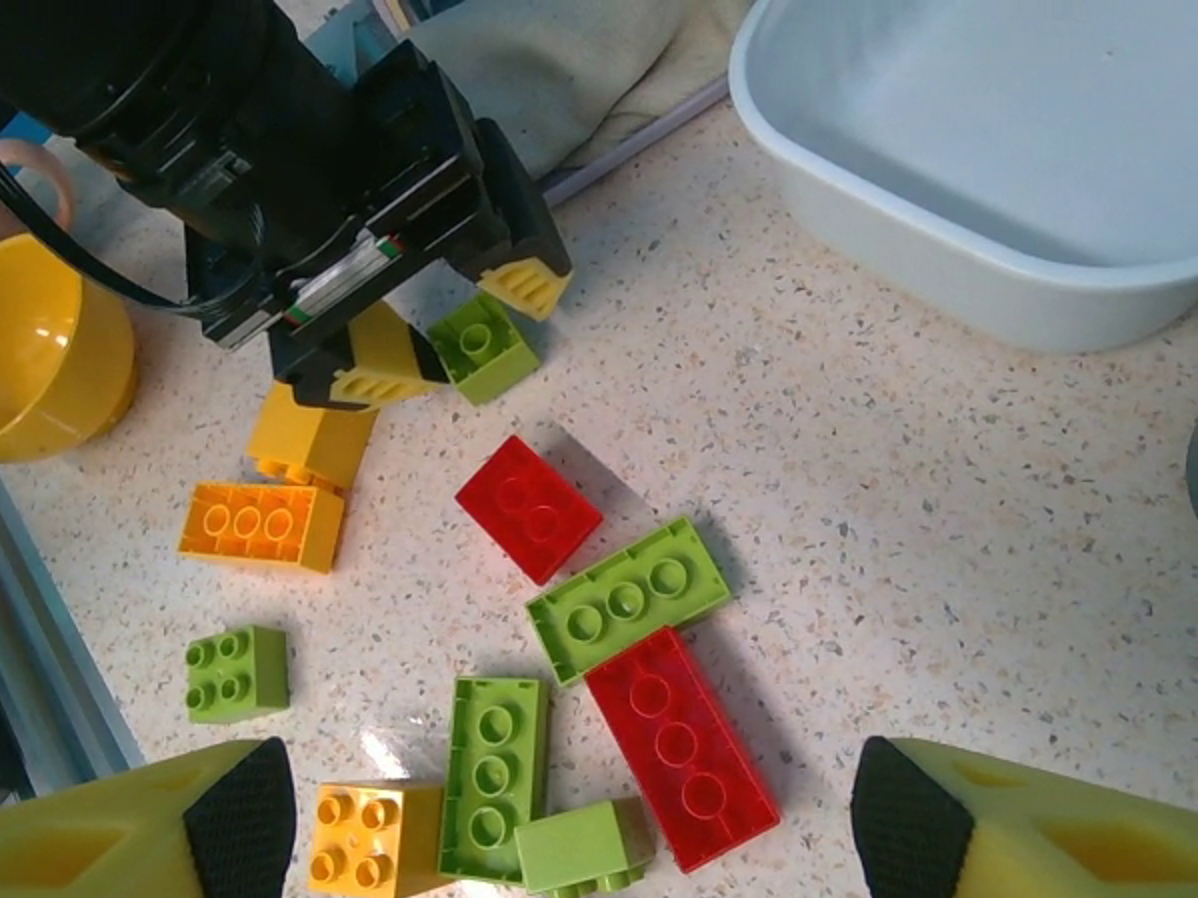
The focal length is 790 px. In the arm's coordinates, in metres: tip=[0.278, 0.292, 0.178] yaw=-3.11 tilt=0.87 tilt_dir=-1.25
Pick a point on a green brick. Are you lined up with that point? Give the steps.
Green brick: pixel (485, 345)
Going straight down, the gripper lands at: (735, 779)
Gap right in the image ≈ -0.080 m
Gap up in the image ≈ 0.156 m
Image right, in the arm's axes = (cos(yaw), sin(yaw)) = (cos(-3.11), sin(-3.11)) = (-1.000, -0.032)
Image up, in the arm's axes = (-sin(yaw), cos(yaw)) = (0.032, -1.000)
Move = gap right * image right + gap up * image up = -0.080 * (-1.000, -0.032) + 0.156 * (0.032, -1.000) = (0.085, -0.153) m
New position = tip + move = (0.278, 0.292) + (0.085, -0.153) = (0.363, 0.139) m
Distance to move = sqrt(0.085^2 + (-0.153)^2) = 0.175 m
Lined up (within 0.02 m)? 0.175 >= 0.02, so no
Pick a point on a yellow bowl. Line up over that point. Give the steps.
Yellow bowl: pixel (19, 361)
Going straight down, the gripper lands at: (735, 779)
Gap right in the image ≈ -0.342 m
Gap up in the image ≈ 0.201 m
Image right, in the arm's axes = (cos(yaw), sin(yaw)) = (cos(-3.11), sin(-3.11)) = (-1.000, -0.032)
Image up, in the arm's axes = (-sin(yaw), cos(yaw)) = (0.032, -1.000)
Move = gap right * image right + gap up * image up = -0.342 * (-1.000, -0.032) + 0.201 * (0.032, -1.000) = (0.348, -0.190) m
New position = tip + move = (0.278, 0.292) + (0.348, -0.190) = (0.626, 0.102) m
Distance to move = sqrt(0.348^2 + (-0.190)^2) = 0.396 m
Lined up to begin with (within 0.02 m)? 0.396 >= 0.02, so no
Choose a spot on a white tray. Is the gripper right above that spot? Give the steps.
White tray: pixel (999, 221)
Going straight down, the gripper lands at: (735, 779)
Gap right in the image ≈ 0.103 m
Gap up in the image ≈ 0.177 m
Image right, in the arm's axes = (cos(yaw), sin(yaw)) = (cos(-3.11), sin(-3.11)) = (-1.000, -0.032)
Image up, in the arm's axes = (-sin(yaw), cos(yaw)) = (0.032, -1.000)
Move = gap right * image right + gap up * image up = 0.103 * (-1.000, -0.032) + 0.177 * (0.032, -1.000) = (-0.097, -0.180) m
New position = tip + move = (0.278, 0.292) + (-0.097, -0.180) = (0.181, 0.112) m
Distance to move = sqrt((-0.097)^2 + (-0.180)^2) = 0.204 m
Lined up (within 0.02 m)? 0.204 >= 0.02, so no
